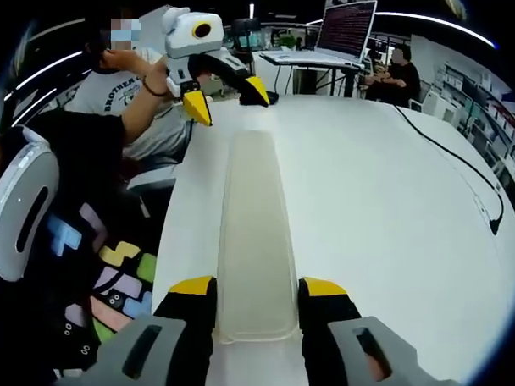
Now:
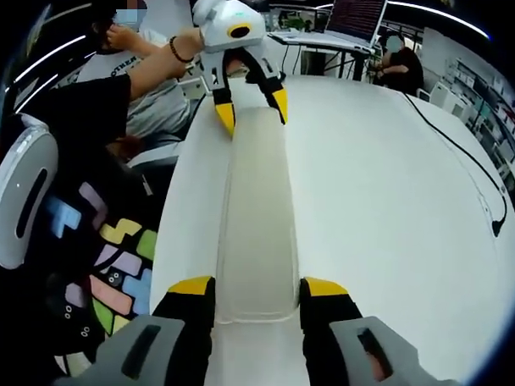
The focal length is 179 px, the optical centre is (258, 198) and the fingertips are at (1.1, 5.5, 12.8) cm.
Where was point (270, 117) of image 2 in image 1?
[263, 136]
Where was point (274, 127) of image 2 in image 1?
[268, 144]
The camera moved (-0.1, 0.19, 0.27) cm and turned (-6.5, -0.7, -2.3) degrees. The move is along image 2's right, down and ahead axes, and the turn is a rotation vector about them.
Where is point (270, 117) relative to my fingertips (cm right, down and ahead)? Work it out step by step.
Same point in image 1: (263, 136)
Lens distortion: small
Without the rotation = (263, 136) rotated by (6.5, 0.7, 2.3) degrees = (269, 113)
Parallax in y = 113 - 117 = -4 px, too small to triangulate
Depth: about 19.8 cm
Right of the camera: about 1.4 cm
Down from the camera: about -9.7 cm
Offset = (right, down, depth) - fingertips = (1.4, -9.7, 19.8) - (1.1, 5.5, 12.8) = (0.3, -15.2, 7.0) cm
Would the fingertips close on that exact spot? no
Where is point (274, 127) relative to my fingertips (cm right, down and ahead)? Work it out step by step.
Same point in image 1: (268, 144)
Lens distortion: small
Without the rotation = (268, 144) rotated by (6.5, 0.7, 2.3) degrees = (273, 121)
Parallax in y = 121 - 127 = -6 px, too small to triangulate
Depth: about 18.6 cm
Right of the camera: about 1.8 cm
Down from the camera: about -7.9 cm
Offset = (right, down, depth) - fingertips = (1.8, -7.9, 18.6) - (1.1, 5.5, 12.8) = (0.7, -13.4, 5.8) cm
Would the fingertips close on that exact spot? no
